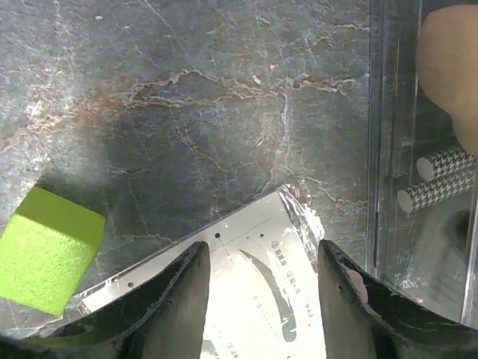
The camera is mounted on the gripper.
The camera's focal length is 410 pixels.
> Would you say the green cube is wider than 0.044 meters? True or false?
False.
> Give me the depth of the green cube. In m, please. No need to be exact.
0.11
